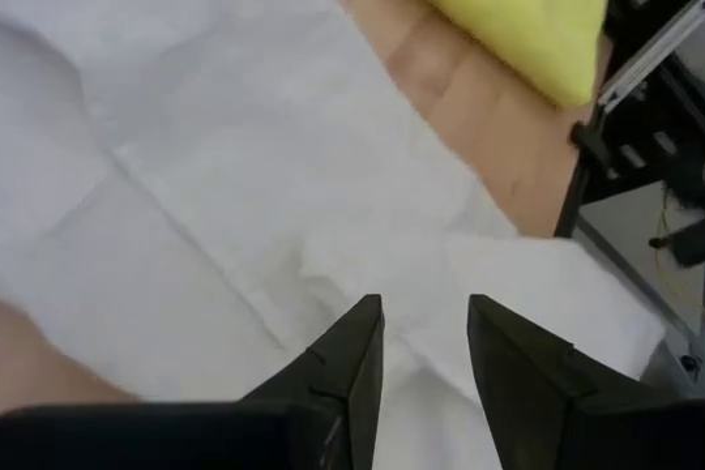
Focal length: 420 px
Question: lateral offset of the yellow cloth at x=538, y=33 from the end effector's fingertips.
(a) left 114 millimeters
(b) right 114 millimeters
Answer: (b)

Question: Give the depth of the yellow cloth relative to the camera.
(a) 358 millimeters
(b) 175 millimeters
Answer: (a)

